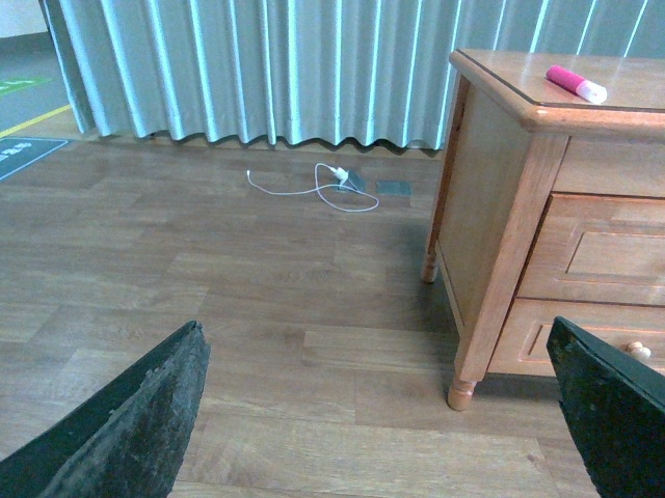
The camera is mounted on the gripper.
Let me check the distance from the wood floor at (260, 310) to the surface at (55, 173). (in centimeters) A rough figure will do.
Answer:
110
does the wood floor at (260, 310) sit further than 50 centimeters away from the lens
(yes/no)
Answer:
yes
how about the surface at (482, 116), is it farther than 30 centimeters from the camera
(yes/no)
Answer:
yes
depth from camera for the surface at (531, 330)
(in centimeters) A rough figure will do.
Answer:
57
